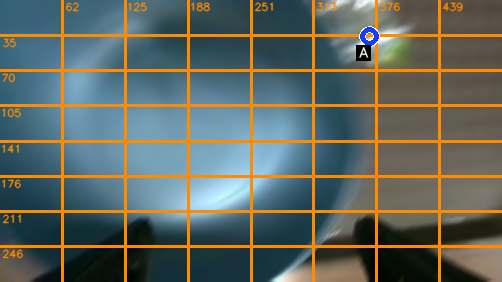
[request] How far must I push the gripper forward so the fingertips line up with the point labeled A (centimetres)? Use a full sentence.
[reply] In the pointing direction, the distance still to close between the jaws and the point labeled A is 12.4 centimetres.
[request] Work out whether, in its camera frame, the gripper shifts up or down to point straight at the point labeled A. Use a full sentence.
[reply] As shown by the wrist cam, the gripper reaches the point labeled A in aim by moving up.
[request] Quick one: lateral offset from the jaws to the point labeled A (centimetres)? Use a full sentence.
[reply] Centering the tool tip on the point labeled A calls for a sideways translation of 8.4 centimetres right.
